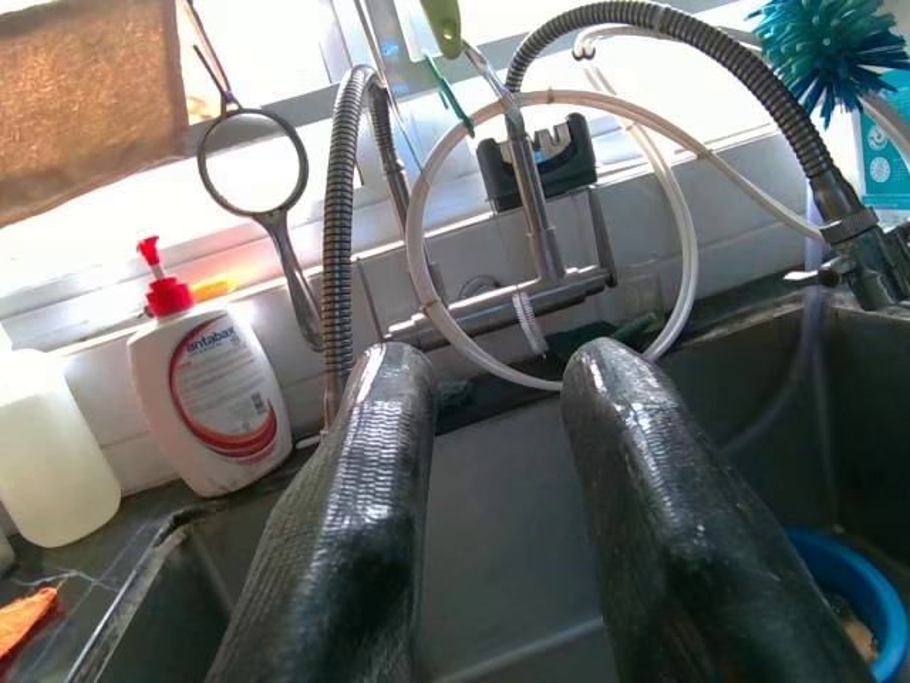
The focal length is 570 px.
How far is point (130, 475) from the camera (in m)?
0.468
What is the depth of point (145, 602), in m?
0.336
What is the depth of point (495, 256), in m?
0.479
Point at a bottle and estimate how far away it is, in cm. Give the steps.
Location: (204, 376)
Opposite edges: (152, 282), (252, 482)
Span in pixels = √((252 − 152)² + (482 − 282)²) = 224 px
Real span ≈ 16.4 cm
Depth = focal length × real span / span in pixels = 570 × 16.4 / 224 = 41.7 cm
